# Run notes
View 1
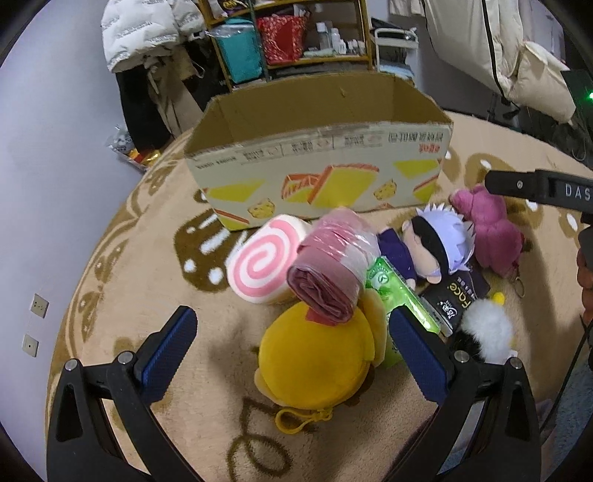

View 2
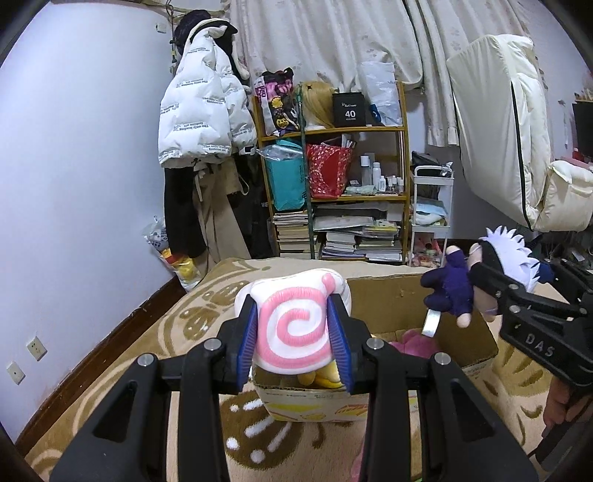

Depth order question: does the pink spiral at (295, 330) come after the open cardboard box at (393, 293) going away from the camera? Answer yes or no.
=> no
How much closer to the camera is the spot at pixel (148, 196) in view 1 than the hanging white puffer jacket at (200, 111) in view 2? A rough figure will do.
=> 34 centimeters
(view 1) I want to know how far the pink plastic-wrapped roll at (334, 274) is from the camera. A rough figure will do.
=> 12 centimeters
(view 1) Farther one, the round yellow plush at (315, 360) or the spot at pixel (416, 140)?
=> the spot at pixel (416, 140)
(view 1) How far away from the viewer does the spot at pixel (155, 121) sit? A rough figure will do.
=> 82 centimeters
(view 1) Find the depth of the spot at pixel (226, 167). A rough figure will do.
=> 18 centimeters
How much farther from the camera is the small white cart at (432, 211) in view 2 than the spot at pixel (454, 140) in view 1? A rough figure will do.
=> 64 centimeters
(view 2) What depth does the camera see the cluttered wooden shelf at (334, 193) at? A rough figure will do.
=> 104 centimeters
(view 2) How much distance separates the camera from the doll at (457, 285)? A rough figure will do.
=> 15 centimeters
